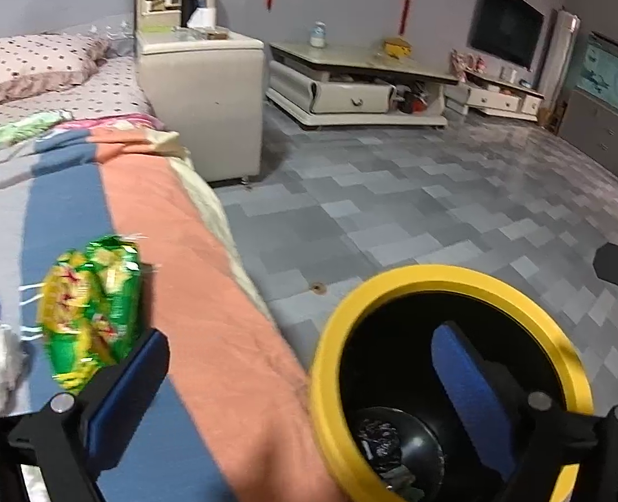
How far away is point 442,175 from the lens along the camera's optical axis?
6.007 ft

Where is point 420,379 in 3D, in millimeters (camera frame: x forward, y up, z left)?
(419, -170, -146)

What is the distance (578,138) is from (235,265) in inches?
190.98

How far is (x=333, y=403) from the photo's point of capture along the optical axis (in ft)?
0.733

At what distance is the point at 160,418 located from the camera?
214 millimetres

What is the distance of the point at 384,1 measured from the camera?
2236 mm

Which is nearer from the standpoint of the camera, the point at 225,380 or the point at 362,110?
the point at 225,380

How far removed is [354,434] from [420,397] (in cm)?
10.5

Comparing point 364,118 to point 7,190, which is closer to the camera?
point 7,190

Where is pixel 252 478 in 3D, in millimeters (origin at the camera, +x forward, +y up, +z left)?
(194, -152, 36)

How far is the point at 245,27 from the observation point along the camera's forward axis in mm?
1967

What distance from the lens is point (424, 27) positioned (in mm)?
2559

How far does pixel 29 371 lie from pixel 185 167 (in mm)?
375

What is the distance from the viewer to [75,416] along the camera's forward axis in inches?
2.42

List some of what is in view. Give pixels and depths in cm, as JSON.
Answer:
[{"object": "green snack wrapper", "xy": [92, 308], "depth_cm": 21.6}, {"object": "cream cabinet", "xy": [204, 100], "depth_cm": 111.1}, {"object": "dotted pillow", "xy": [30, 66], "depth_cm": 94.7}, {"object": "low TV stand", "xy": [357, 88], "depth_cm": 193.8}, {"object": "bed", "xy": [199, 257], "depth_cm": 35.4}]

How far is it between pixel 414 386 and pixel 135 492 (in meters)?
0.368

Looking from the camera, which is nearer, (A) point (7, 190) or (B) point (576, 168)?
(A) point (7, 190)

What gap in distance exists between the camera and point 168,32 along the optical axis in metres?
1.338
